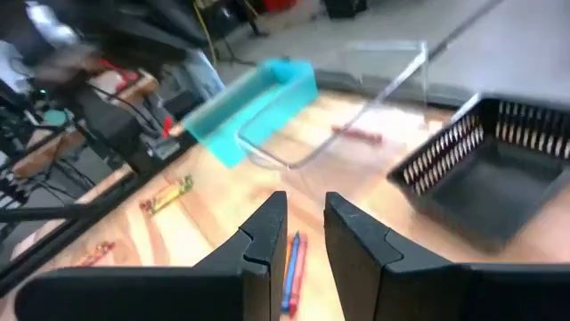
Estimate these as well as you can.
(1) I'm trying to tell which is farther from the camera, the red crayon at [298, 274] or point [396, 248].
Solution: red crayon at [298, 274]
